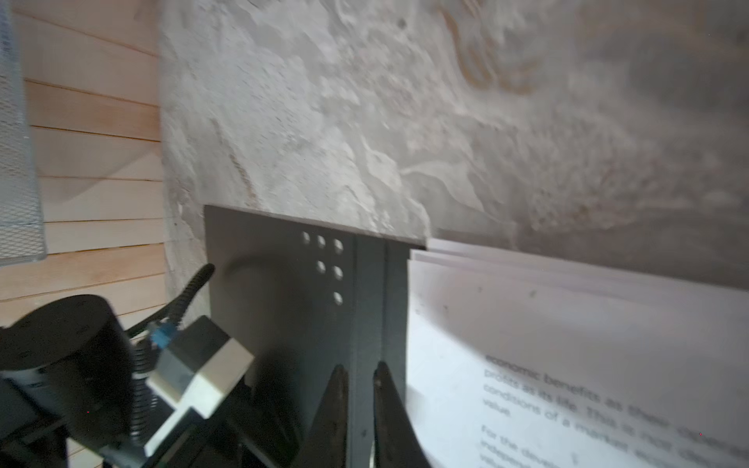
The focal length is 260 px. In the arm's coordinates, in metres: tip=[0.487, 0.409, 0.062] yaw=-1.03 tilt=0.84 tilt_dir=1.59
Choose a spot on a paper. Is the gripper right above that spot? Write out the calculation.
Paper: pixel (552, 377)
Where the gripper would land: (411, 339)
Gap right in the image ~ 0.053 m
Gap up in the image ~ 0.005 m, after correcting for the viewing angle (in raw pixels, the point is below the landing spot)
Image right, in the arm's axes = (cos(yaw), sin(yaw)) = (cos(-1.03), sin(-1.03)) = (0.515, -0.857)
Image up, in the arm's axes = (-sin(yaw), cos(yaw)) = (0.857, 0.515)
Move = gap right * image right + gap up * image up = 0.053 * (0.515, -0.857) + 0.005 * (0.857, 0.515) = (0.032, -0.043) m
Target = tip + move = (0.487, 0.409) + (0.032, -0.043) = (0.519, 0.366) m
Distance to move = sqrt(0.032**2 + (-0.043)**2) = 0.054 m
Lined up (within 0.02 m)? 0.054 >= 0.02, so no
